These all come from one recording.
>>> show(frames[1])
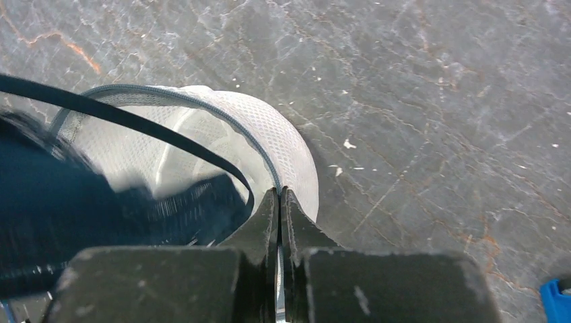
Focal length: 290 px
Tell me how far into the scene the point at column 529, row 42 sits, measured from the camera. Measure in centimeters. Approximately 22.7 cm.
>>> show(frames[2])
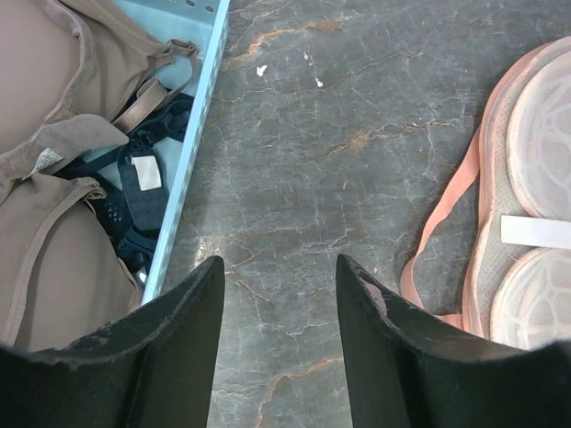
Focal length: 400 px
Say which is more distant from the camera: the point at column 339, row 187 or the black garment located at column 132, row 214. My answer is the point at column 339, row 187.
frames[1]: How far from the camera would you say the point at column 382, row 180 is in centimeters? It's 24.8 cm away.
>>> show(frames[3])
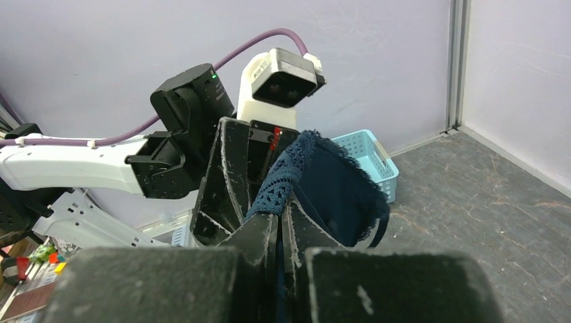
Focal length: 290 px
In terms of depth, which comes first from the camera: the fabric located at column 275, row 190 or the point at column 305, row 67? I'd say the fabric located at column 275, row 190.
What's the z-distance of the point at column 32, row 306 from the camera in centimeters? I'd say 70.8 cm.
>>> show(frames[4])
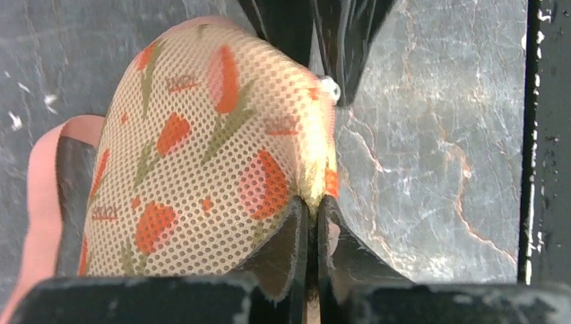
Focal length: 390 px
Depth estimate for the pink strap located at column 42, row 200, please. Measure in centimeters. About 26.2 cm.
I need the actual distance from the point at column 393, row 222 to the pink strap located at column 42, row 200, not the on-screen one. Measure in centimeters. Roughly 23.3 cm in a straight line.
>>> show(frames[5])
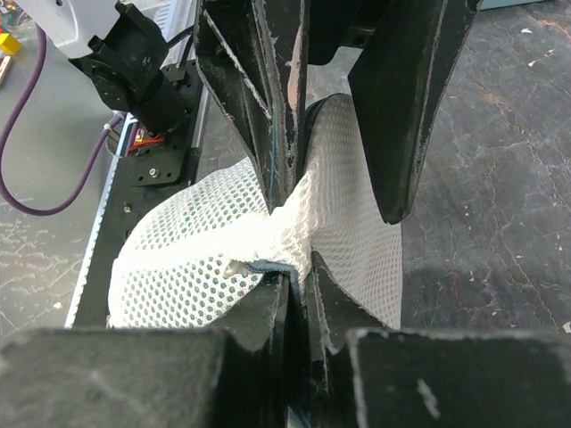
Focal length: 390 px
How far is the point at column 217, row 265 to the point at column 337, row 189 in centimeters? They're about 5.0 cm apart.
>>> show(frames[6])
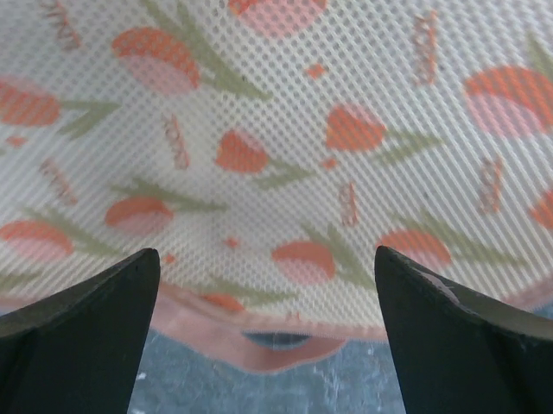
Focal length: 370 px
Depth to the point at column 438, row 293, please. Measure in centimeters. Estimated at 9.5 cm.
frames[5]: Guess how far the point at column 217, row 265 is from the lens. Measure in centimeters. About 13.4 cm from the camera.
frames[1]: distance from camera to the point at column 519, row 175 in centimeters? Roughly 22.6 cm.
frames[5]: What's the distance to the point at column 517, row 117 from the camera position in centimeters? That's 36.6 cm.
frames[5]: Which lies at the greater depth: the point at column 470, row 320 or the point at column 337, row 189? Probably the point at column 470, row 320.
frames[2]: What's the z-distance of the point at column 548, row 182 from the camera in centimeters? Somewhere near 31.0 cm.
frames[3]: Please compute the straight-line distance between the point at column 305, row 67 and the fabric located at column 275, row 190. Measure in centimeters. Just about 13.7 cm.
